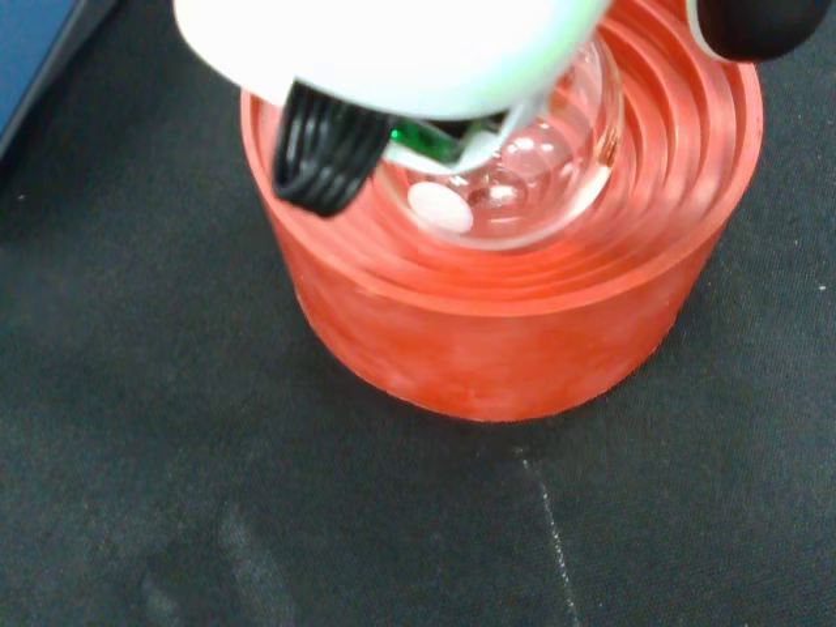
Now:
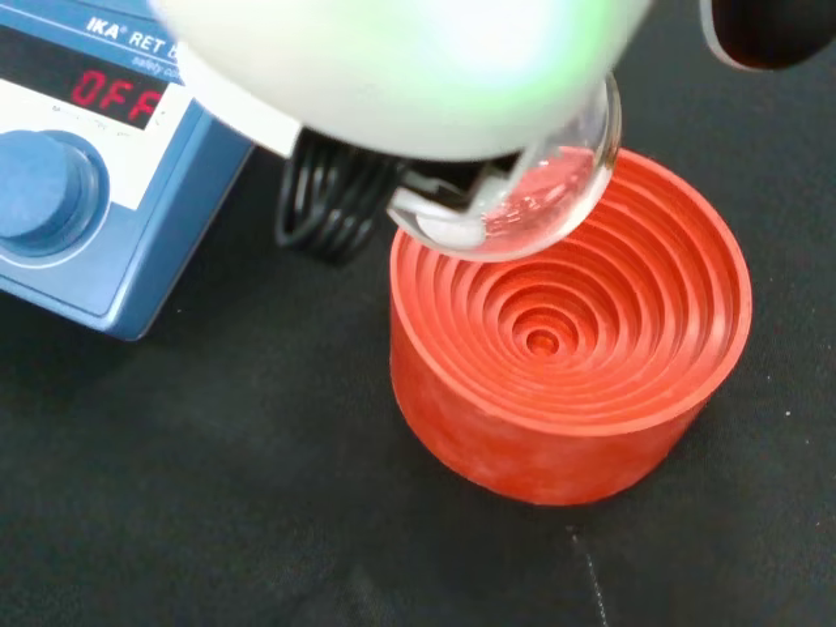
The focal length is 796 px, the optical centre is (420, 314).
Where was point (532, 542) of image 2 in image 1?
[469, 471]
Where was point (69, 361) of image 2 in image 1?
out of view
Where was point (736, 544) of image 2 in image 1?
[749, 464]
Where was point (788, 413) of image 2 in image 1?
[822, 288]
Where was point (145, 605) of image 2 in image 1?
out of view
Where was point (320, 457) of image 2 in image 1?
[189, 371]
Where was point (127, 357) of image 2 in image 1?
out of view
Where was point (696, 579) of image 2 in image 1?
[694, 513]
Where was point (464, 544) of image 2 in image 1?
[377, 477]
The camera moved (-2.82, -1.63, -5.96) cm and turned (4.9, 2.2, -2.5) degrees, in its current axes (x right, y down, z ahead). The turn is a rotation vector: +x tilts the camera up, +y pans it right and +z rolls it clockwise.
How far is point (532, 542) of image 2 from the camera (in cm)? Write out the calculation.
In image 1: (469, 471)
Lens distortion: small
Corrected for the turn = (469, 471) rotated by (-4.9, -2.2, 2.5) degrees = (431, 544)
Shift in x = 431 − 532 = -101 px
Pixels from centre = 431 − 420 = 11 px
Depth = (focal length × move right − pixels from centre × move ahead) / shift = (796 × (-2.82) − 11 × (-5.96)) / (-101) = (-2244.72 − (-65.56)) / (-101) = -2179.16 / (-101) = 21.6 cm
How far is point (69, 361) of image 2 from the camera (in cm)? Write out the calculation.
In image 1: out of view, so can't triangulate
Estimated depth ≈ 23.9 cm
